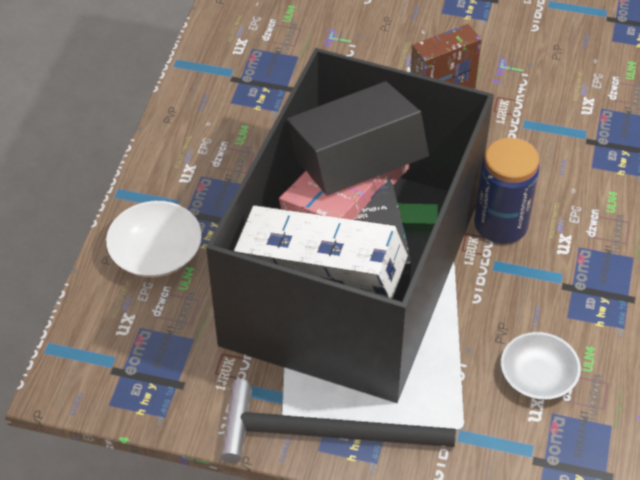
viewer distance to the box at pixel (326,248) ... 164cm.
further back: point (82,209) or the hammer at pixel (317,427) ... Point (82,209).
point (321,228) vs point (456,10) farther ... Point (456,10).
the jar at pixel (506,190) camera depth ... 181cm.
